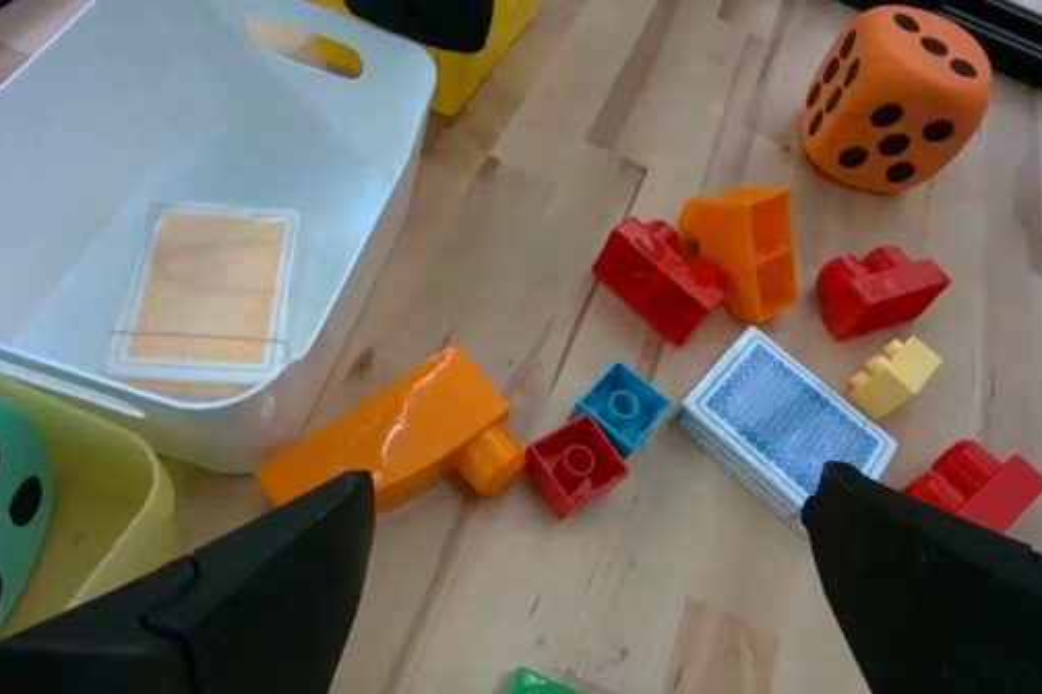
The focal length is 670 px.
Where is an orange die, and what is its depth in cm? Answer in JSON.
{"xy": [892, 93], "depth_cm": 37.6}
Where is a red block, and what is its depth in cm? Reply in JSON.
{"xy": [575, 463], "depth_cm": 28.7}
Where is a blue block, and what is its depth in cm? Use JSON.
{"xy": [623, 399], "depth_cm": 30.1}
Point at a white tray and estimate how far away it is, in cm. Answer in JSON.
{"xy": [350, 124], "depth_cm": 32.8}
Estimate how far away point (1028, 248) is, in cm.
44.3
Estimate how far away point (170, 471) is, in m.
0.266
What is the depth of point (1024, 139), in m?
0.505
